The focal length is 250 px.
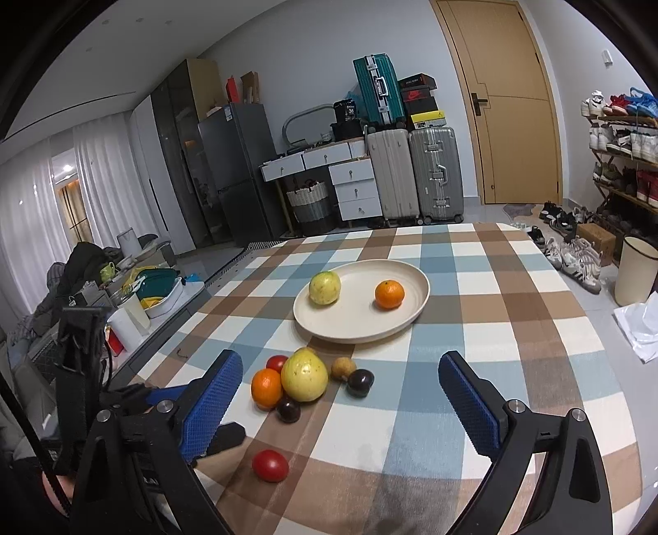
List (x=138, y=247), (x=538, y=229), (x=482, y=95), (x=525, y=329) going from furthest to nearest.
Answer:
(x=482, y=95)
(x=138, y=247)
(x=538, y=229)
(x=525, y=329)

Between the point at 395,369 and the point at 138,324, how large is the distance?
0.79 meters

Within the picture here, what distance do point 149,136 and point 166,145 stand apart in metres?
0.43

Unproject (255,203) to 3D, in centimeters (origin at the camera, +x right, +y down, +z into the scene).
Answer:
(-81.5, -76.9, 219.9)

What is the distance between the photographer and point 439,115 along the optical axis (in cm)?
147.8

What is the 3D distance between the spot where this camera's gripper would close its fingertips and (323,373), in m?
0.12

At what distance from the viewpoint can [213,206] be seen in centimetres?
250.9

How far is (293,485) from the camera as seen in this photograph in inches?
6.47

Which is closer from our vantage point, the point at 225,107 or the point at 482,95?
the point at 482,95

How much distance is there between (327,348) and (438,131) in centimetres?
176.5

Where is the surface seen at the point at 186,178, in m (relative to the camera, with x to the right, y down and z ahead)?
(-1.815, -1.244, 2.359)

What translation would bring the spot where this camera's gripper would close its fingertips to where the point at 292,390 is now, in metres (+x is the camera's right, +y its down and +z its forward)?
(-0.049, 0.065, 0.097)

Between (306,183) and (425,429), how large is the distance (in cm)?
246.7

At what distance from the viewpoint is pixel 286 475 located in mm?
166

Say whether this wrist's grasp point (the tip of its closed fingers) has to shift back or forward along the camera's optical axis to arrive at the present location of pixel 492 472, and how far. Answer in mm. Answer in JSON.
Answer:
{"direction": "back", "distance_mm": 88}

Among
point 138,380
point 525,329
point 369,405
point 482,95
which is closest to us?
point 369,405

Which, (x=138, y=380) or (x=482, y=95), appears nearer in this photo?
(x=138, y=380)

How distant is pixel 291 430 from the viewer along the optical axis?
0.22m

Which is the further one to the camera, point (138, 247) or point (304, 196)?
point (304, 196)

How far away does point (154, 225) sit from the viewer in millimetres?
2869

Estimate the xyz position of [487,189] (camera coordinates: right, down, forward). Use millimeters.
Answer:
(1378, -900, 1980)

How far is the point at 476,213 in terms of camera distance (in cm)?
188.9

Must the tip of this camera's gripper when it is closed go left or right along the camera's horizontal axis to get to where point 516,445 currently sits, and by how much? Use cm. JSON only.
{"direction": "right", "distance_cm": 4.8}

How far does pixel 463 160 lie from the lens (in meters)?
1.91

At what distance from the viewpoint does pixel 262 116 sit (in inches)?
81.66

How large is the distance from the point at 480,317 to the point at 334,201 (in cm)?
204.2

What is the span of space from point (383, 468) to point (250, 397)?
17.3cm
